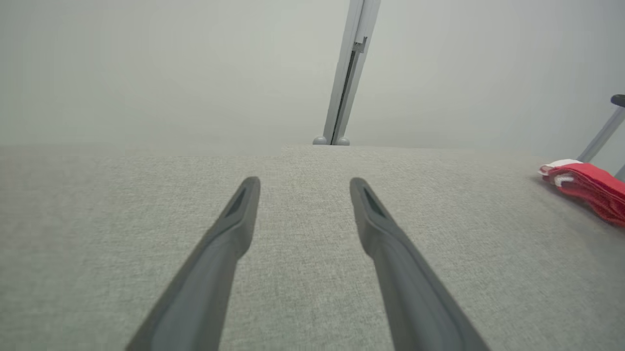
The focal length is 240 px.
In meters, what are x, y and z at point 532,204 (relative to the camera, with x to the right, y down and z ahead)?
(0.277, 0.047, 0.298)

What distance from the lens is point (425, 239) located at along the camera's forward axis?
0.213 meters

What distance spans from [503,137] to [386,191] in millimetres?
792

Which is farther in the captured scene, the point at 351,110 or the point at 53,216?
the point at 351,110

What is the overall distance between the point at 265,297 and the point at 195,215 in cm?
9.3

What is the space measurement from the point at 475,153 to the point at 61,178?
0.579 metres

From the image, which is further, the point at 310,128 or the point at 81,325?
the point at 310,128

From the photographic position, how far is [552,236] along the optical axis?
245mm

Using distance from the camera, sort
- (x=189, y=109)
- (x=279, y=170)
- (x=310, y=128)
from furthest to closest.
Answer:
(x=310, y=128) > (x=189, y=109) > (x=279, y=170)

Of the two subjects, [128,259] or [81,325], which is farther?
[128,259]

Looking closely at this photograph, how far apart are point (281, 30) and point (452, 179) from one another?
443 mm

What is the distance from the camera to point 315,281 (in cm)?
16.5

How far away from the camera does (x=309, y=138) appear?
669 millimetres

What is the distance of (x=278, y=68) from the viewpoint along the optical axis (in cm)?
55.3

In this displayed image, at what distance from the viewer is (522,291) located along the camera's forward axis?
182 mm

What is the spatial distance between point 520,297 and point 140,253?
0.921 feet

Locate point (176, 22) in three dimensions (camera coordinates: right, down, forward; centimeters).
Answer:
(-27.0, -28.6, 46.3)

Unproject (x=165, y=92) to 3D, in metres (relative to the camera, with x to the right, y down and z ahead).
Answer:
(-0.329, -0.166, 0.529)

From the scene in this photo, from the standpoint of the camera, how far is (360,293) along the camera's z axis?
0.162 m

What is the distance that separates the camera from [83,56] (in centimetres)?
45.8

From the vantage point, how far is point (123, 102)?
0.520 m

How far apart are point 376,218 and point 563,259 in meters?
0.266

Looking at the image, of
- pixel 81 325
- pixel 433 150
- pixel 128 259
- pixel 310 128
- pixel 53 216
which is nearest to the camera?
pixel 81 325
